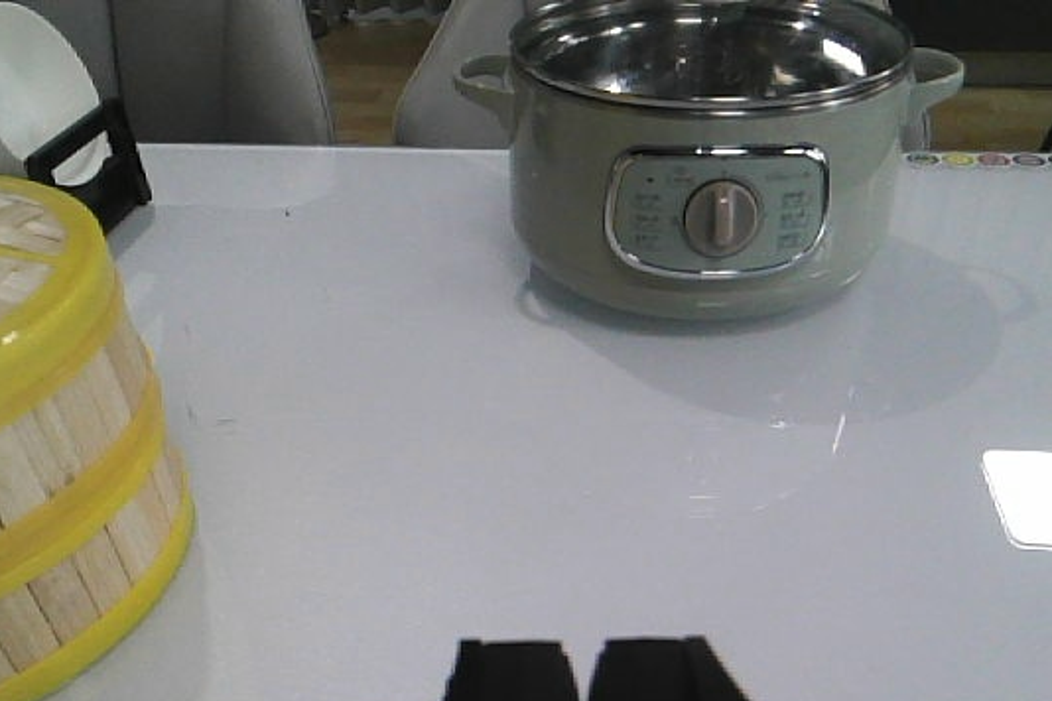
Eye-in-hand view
What's the camera depth reading for the woven lid in mm?
351 millimetres
The knob: how wide in mm?
40 millimetres
How far off is the woven lid at (34, 306) from the knob at (722, 211) in mm?
329 millimetres
